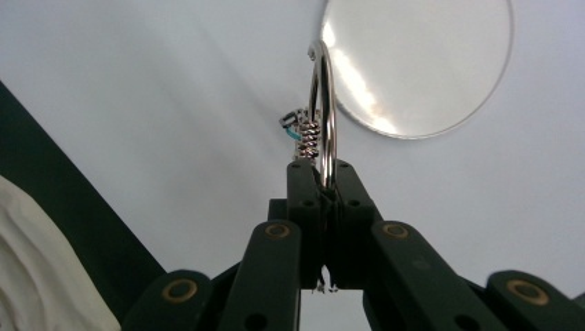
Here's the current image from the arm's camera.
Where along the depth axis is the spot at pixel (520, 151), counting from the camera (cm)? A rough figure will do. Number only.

29

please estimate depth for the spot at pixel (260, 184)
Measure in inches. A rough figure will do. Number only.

11

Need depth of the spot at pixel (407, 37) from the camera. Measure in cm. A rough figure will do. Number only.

25

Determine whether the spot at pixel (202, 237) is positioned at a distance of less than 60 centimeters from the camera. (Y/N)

Y.

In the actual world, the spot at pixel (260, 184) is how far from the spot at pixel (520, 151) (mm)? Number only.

255

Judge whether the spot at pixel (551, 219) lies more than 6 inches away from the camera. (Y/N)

Y.

